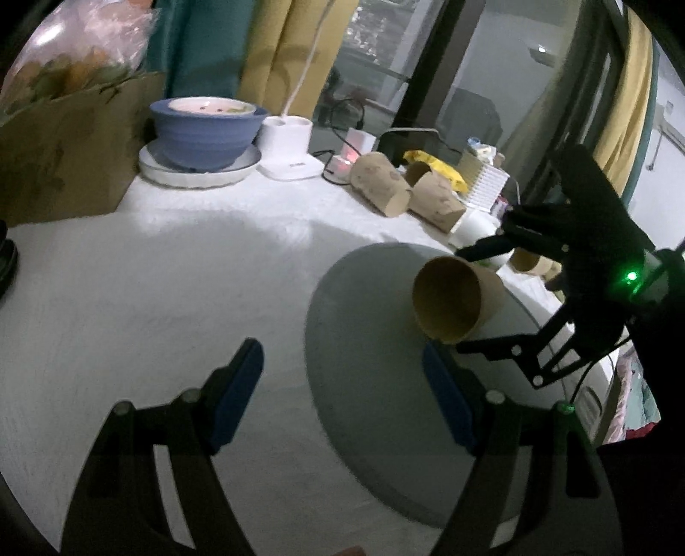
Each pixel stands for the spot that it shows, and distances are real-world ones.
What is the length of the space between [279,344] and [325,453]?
0.08m

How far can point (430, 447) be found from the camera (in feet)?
0.45

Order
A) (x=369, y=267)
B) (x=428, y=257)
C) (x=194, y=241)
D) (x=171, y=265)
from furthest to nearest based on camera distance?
1. (x=428, y=257)
2. (x=369, y=267)
3. (x=194, y=241)
4. (x=171, y=265)

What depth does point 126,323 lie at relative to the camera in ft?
0.42

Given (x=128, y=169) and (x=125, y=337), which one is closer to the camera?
(x=125, y=337)

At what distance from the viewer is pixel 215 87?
287mm

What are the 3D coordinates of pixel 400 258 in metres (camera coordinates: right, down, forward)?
(0.068, -0.021, 0.291)

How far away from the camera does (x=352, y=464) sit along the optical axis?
4.71 inches

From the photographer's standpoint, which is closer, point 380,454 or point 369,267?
point 380,454

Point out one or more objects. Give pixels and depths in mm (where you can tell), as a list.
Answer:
- white basket (486, 184): 512 mm
- white plate (192, 178): 250 mm
- cardboard box (56, 150)
- white cup (475, 227): 319 mm

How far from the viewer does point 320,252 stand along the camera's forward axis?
254 mm

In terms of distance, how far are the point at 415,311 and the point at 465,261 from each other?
0.198ft

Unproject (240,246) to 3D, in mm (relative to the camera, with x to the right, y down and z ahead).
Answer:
(-89, -28, 222)

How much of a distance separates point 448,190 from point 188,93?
439mm

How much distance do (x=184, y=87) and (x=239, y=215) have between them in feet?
0.87

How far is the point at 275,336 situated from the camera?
0.17 metres

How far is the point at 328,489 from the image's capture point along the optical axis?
10.6 cm

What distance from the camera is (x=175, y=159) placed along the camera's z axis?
0.25 metres
